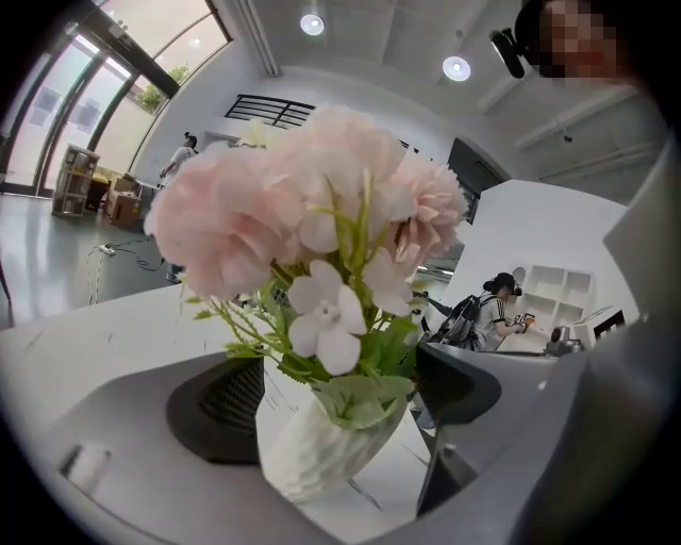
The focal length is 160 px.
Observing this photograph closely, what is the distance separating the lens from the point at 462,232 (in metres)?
2.66

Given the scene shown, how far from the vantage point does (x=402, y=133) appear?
2.76m

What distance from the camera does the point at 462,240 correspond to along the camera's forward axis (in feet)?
8.76

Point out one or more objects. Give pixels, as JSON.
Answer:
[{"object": "vase", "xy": [319, 447]}, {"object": "blooms", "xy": [308, 202]}]
